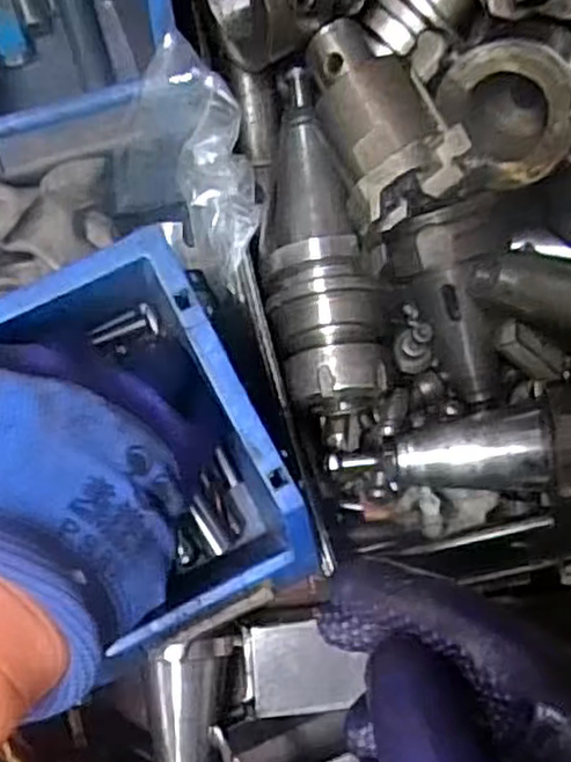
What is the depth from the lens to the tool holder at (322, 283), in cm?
38.1
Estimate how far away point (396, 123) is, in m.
0.336
